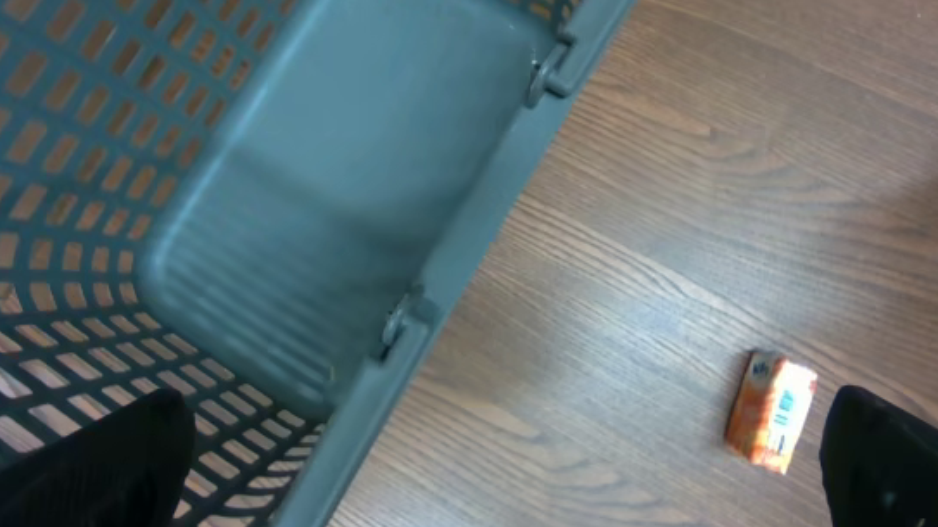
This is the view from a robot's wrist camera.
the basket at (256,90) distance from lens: 470 mm.
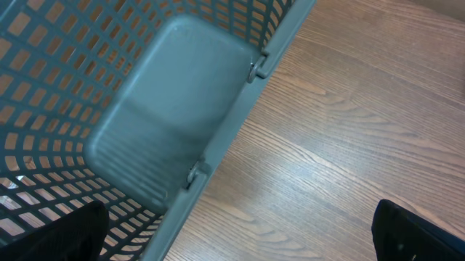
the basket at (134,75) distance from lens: 469 mm.
